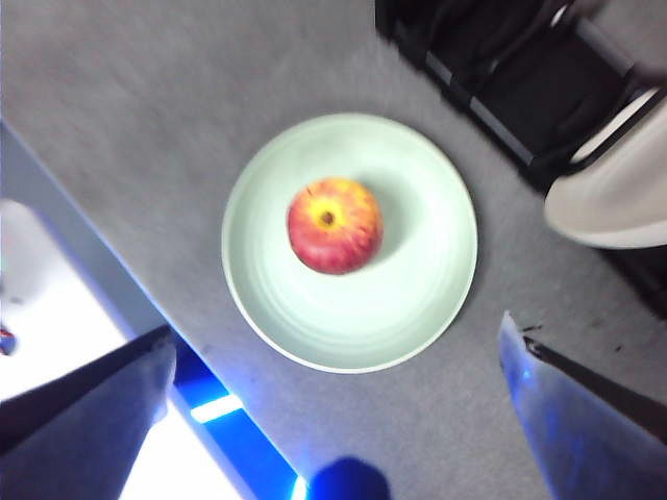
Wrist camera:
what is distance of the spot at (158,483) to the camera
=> 8.5cm.
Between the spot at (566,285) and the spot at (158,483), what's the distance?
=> approx 35.9cm
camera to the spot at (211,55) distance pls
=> Around 41.6cm.
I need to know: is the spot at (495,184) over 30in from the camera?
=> No.
